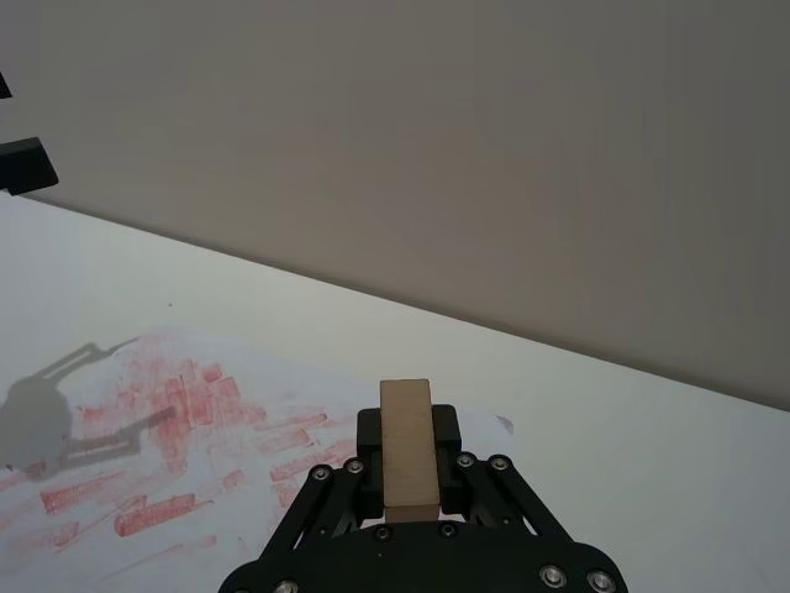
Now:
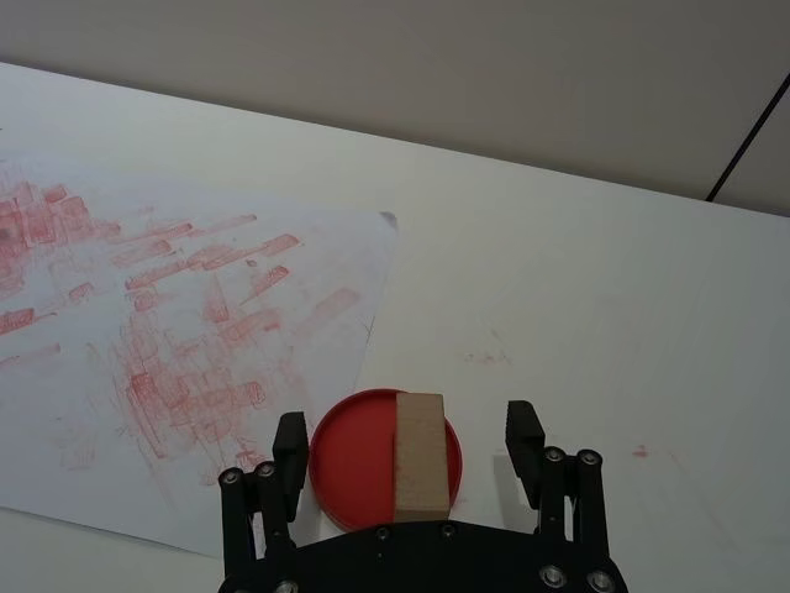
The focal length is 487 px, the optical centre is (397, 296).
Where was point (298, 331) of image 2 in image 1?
hidden
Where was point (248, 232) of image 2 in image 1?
hidden
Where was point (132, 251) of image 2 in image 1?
[276, 439]
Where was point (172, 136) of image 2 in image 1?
[308, 318]
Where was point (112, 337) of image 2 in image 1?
[260, 533]
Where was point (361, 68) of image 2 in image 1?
[475, 266]
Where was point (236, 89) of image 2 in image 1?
[360, 270]
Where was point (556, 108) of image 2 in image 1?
[657, 314]
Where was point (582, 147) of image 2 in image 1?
[682, 349]
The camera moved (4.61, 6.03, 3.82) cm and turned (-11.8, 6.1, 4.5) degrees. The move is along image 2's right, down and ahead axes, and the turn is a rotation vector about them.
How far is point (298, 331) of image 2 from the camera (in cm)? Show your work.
Match in image 1: hidden, so can't triangulate
Depth ≈ 25.2 cm
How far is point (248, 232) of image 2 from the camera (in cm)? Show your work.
Match in image 1: hidden, so can't triangulate
Depth ≈ 29.3 cm
